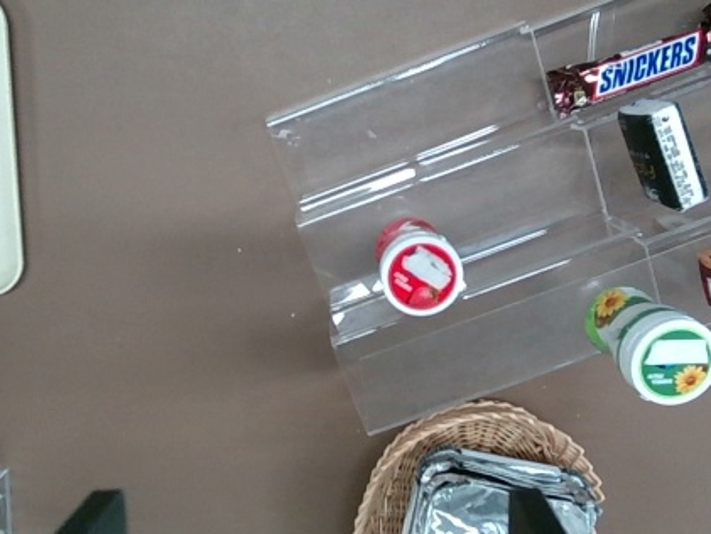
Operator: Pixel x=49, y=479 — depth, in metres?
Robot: 0.647 m
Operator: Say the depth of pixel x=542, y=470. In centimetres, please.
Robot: 57.4 cm
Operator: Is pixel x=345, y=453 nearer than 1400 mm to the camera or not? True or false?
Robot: true
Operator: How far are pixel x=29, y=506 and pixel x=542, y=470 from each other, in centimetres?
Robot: 48.4 cm
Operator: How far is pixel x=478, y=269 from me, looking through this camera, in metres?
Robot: 0.589 m
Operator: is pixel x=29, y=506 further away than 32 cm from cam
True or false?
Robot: true
